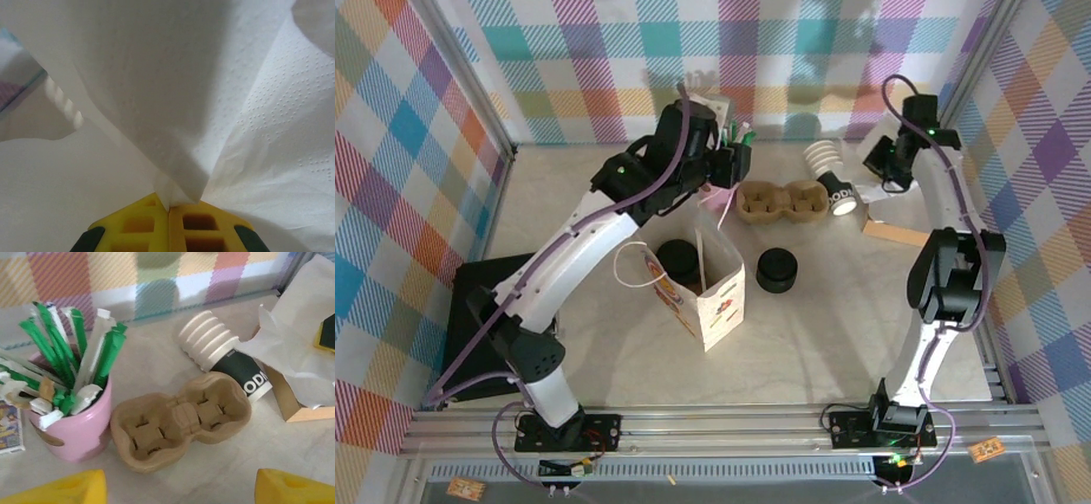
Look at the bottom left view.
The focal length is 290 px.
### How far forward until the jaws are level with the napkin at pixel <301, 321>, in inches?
12.9 in

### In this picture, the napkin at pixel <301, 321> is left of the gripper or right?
right

